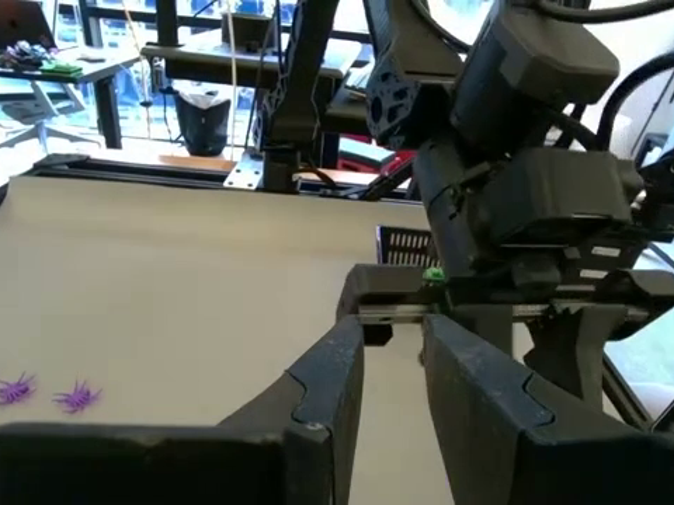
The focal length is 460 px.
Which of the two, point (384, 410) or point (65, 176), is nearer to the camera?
point (384, 410)

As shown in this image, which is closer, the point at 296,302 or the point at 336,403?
the point at 336,403

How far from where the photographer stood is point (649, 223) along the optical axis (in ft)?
2.38

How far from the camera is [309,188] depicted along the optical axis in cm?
73.6

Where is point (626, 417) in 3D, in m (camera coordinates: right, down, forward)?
(0.258, 0.147, 0.400)

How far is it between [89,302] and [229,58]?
741mm

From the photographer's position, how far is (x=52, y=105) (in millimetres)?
2822

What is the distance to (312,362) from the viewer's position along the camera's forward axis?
0.257ft

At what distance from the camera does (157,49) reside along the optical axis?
1038 millimetres

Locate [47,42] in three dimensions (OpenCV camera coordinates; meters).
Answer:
(-1.326, -0.960, 2.066)

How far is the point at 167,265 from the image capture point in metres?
0.53

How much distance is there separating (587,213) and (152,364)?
1.183 feet

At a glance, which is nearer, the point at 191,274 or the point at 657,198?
the point at 191,274

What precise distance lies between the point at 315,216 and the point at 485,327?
462mm

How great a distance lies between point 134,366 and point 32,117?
3180 mm

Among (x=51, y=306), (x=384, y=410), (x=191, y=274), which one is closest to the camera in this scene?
(x=384, y=410)

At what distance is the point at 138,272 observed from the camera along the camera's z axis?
1.686ft

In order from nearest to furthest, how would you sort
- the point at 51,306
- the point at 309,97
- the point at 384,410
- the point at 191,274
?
the point at 384,410 < the point at 51,306 < the point at 191,274 < the point at 309,97

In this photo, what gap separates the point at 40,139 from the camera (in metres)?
2.97

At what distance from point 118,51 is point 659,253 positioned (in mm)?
3126

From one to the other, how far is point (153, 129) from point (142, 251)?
2780mm

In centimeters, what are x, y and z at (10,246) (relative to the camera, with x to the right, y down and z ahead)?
(-38.3, -0.7, 52.8)

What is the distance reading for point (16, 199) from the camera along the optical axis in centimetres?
61.6
